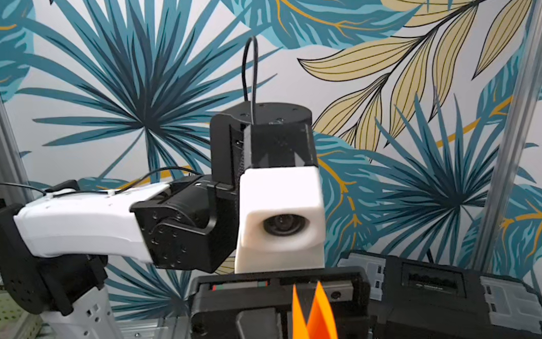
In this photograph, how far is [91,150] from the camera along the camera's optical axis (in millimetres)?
708

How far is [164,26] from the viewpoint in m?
0.63

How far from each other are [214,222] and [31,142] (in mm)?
592

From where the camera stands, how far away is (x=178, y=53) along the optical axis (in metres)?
0.65

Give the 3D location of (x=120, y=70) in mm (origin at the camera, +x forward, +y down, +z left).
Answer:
(656, -160, 261)

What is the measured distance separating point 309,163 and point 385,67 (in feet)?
1.95

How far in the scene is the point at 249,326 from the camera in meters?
0.16

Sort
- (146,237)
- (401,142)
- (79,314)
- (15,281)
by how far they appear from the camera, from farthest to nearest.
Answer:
1. (401,142)
2. (79,314)
3. (15,281)
4. (146,237)

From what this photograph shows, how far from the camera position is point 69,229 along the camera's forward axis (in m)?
0.36

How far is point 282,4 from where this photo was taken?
624 mm

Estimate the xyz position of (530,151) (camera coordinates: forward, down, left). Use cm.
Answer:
(69.1, -3.6, -55.5)

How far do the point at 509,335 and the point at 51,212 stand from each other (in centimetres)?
69.3

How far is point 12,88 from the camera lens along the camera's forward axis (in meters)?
0.66

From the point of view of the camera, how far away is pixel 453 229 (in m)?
0.82

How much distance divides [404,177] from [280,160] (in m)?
0.69

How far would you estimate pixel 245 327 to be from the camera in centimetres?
16.4

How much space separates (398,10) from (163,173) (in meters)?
0.53

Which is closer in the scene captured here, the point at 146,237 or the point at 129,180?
the point at 146,237

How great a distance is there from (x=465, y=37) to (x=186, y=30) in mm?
519

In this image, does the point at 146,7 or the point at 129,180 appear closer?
the point at 146,7

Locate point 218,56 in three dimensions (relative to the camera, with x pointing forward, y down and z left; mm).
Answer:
(652, -187, 90)

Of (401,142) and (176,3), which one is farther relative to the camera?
(401,142)

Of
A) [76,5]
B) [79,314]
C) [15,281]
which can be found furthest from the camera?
[76,5]
